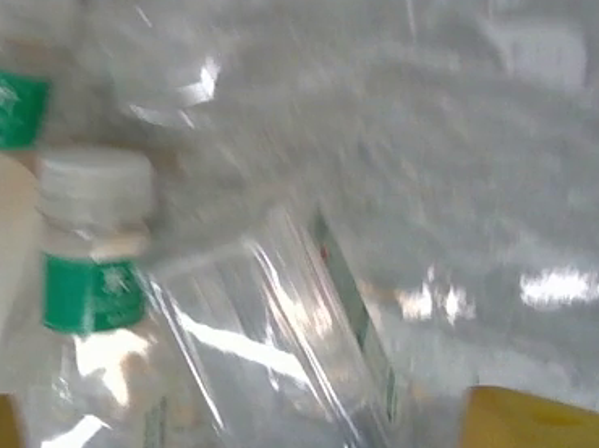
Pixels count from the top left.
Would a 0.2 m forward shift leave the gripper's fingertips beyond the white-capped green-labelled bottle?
yes
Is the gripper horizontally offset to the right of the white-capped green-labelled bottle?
yes
